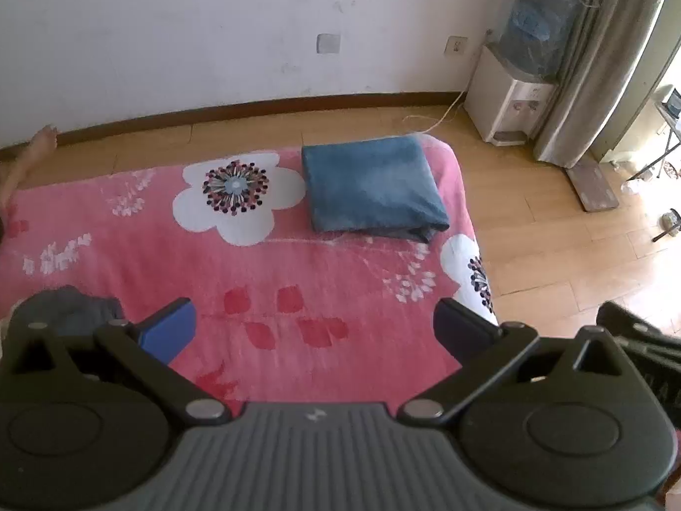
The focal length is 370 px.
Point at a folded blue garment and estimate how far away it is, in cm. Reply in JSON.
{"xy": [371, 186], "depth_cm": 67.8}
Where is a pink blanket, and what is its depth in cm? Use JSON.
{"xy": [233, 272], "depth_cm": 59.7}
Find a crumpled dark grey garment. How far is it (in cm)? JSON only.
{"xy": [64, 307], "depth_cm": 44.3}
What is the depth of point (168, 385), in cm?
6.8
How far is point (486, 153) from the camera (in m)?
1.447
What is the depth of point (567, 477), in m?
0.037
